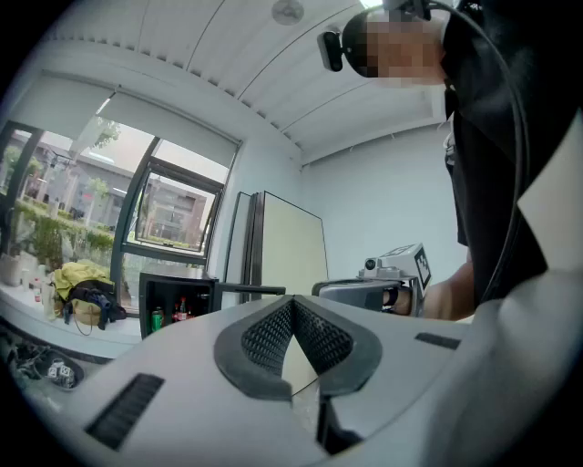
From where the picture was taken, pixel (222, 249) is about 1.18 m away.
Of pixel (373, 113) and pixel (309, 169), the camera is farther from pixel (309, 169).
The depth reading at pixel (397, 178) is 1.19 m.
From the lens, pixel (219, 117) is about 1.19 m away.
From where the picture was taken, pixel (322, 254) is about 1.56 m away.
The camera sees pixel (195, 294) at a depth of 0.66 m.
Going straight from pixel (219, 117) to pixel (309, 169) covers 1.45 m.
